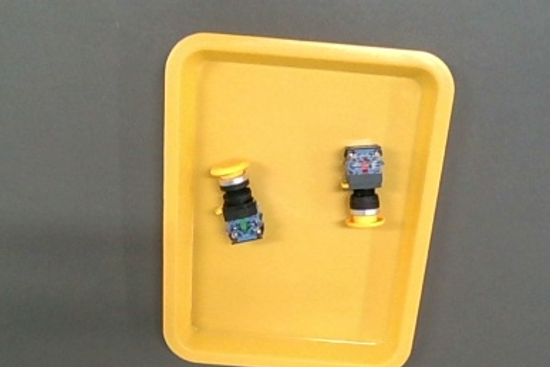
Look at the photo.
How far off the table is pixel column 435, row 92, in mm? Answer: 25 mm.
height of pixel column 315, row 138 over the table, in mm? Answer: 0 mm.
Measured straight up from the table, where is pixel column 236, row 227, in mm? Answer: 31 mm.
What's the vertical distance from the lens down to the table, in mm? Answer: 554 mm.
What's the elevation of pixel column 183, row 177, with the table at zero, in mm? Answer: 21 mm.
